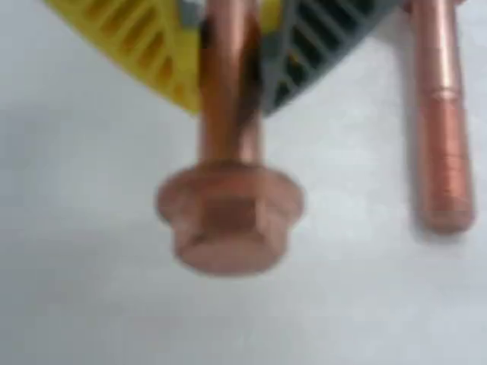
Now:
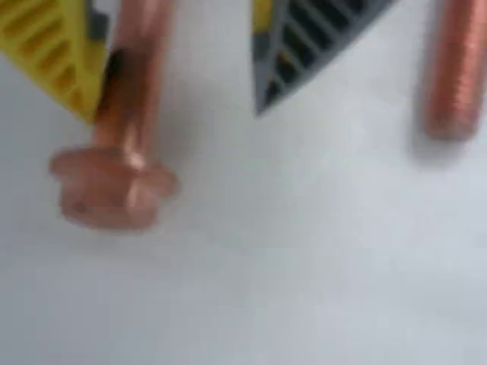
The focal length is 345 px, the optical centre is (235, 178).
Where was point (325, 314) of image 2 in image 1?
[319, 245]
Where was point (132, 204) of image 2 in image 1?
moved
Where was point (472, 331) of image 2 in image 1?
[464, 252]
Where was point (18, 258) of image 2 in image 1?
[40, 220]
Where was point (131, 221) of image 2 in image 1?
moved
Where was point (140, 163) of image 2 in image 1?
moved
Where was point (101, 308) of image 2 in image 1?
[122, 251]
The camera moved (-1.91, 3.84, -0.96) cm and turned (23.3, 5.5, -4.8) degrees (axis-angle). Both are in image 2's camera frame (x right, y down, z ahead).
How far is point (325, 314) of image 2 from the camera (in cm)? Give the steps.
Match in image 1: (319, 245)
Lens distortion: small
With the camera's turn undone = (319, 245) rotated by (-23.3, -5.5, 4.8) degrees = (283, 417)
Parallax in y = 417 - 314 = 103 px
Pixels from centre = 417 - 178 = 239 px
Depth = (focal length × move down - pixels from centre × move ahead) / parallax = (345 × 3.84 - 239 × (-0.96)) / 103 = (1324.8 - (-229.44)) / 103 = 1554.24 / 103 = 15.1 cm
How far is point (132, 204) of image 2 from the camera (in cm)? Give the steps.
Match in image 1: it moved, so can't triangulate
Depth ≈ 10.9 cm
